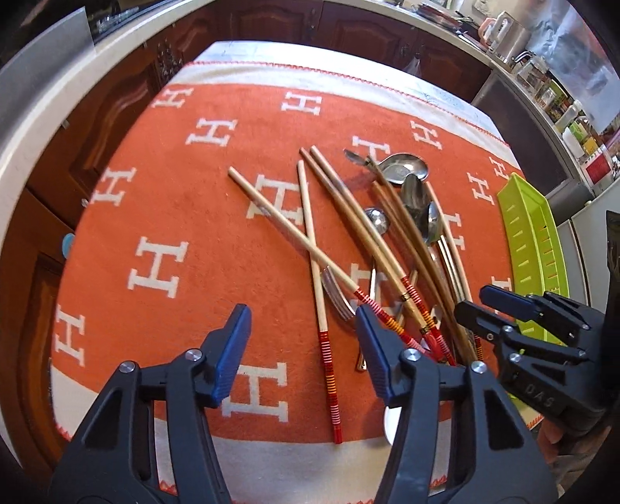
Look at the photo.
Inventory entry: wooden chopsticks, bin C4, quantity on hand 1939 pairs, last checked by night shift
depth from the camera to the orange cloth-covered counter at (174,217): Approx. 0.177m
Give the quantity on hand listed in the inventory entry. 1939 pairs
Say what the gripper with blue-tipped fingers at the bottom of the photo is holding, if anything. Nothing, its jaws are open
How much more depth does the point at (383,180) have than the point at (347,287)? Approx. 0.035m
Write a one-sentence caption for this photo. Chopsticks, spoons and other utensils lie in a pile on an orange cloth patterned with letter H shapes.
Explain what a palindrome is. A palindrome is a word or phrase that reads the same forwards and backwards, such as "level".
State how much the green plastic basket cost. Can't tell from the photo
